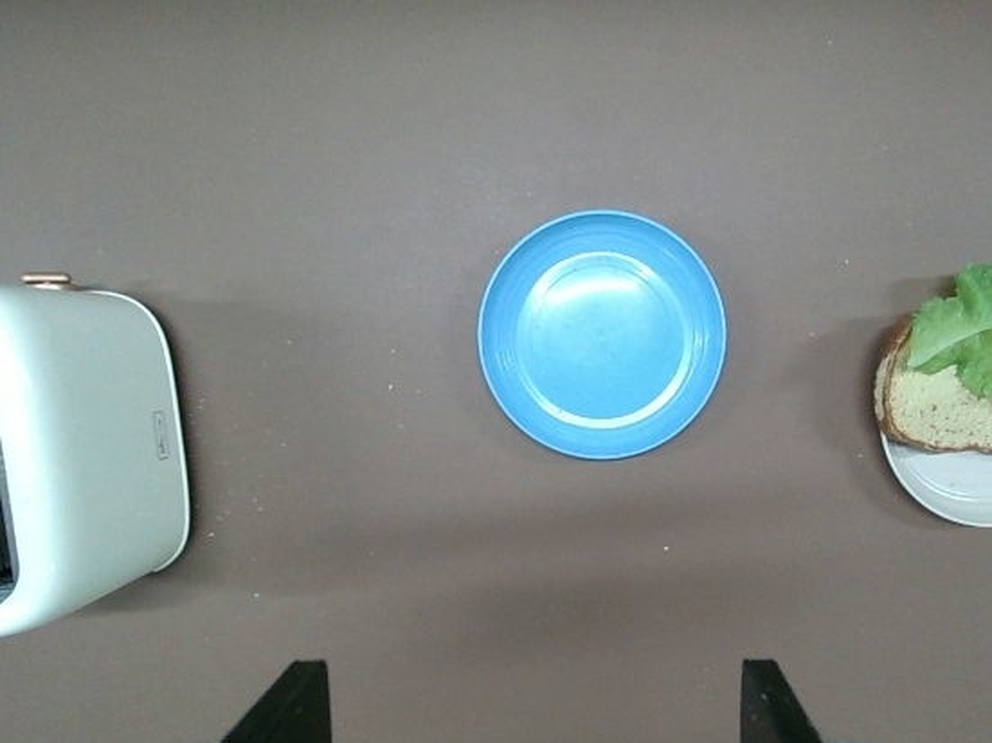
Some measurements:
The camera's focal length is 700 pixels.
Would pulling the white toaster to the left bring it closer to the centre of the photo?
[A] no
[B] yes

A

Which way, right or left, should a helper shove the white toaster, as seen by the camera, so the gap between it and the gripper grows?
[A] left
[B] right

A

